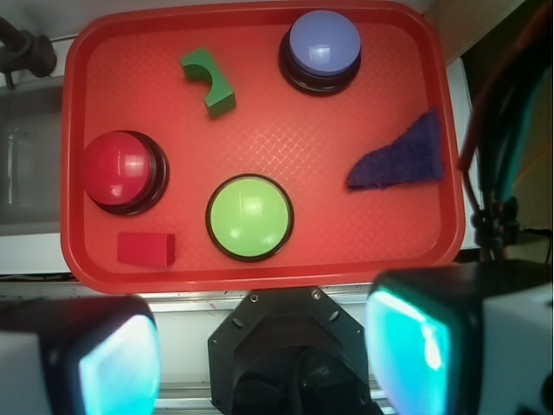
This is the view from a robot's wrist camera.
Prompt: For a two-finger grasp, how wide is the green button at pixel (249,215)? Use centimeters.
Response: Best guess: 8 centimeters.

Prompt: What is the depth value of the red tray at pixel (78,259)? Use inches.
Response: Estimated at 11 inches.

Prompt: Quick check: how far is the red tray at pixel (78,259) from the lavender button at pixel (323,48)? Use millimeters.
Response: I'd say 326 millimeters.

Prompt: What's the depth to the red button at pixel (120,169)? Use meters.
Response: The depth is 0.26 meters.

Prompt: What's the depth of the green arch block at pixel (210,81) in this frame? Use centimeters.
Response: 29 centimeters or so.

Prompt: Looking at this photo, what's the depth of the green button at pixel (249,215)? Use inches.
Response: 10 inches or so.

